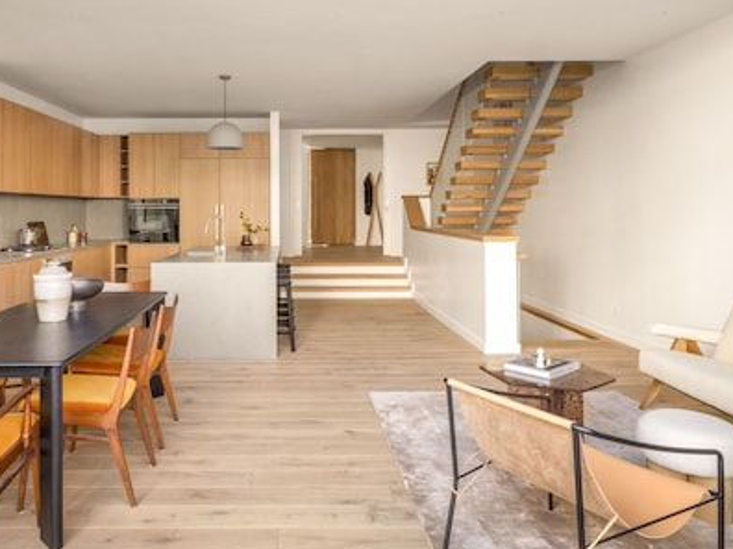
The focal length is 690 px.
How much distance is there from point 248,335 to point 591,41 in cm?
371

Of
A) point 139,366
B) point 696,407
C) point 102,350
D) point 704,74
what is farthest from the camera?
point 704,74

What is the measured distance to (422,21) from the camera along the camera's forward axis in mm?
5126

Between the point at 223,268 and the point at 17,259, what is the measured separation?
74.7 inches

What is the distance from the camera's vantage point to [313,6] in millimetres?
4680

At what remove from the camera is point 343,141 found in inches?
518

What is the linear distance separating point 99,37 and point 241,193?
4.20 m

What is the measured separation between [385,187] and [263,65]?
579 centimetres

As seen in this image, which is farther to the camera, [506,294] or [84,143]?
[84,143]

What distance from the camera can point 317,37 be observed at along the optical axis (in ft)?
18.0

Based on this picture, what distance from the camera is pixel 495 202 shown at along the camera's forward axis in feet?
27.3

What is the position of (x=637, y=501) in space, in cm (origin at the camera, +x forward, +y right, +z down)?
(216, 81, 69)

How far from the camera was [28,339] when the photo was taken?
8.95 ft

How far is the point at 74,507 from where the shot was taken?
9.15ft

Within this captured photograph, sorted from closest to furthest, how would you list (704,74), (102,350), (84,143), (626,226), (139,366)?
(139,366) < (102,350) < (704,74) < (626,226) < (84,143)

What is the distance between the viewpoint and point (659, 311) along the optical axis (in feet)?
20.5

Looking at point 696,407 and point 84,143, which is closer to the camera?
point 696,407

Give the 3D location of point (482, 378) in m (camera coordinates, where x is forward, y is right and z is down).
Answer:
(5.46, 0.88, 0.81)

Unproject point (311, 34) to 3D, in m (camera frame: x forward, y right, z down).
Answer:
(5.37, -0.43, -1.85)

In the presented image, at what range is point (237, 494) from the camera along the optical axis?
3011mm

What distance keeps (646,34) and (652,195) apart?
1377 mm

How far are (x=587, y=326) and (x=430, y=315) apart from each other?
182cm

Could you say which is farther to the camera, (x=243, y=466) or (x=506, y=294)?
(x=506, y=294)
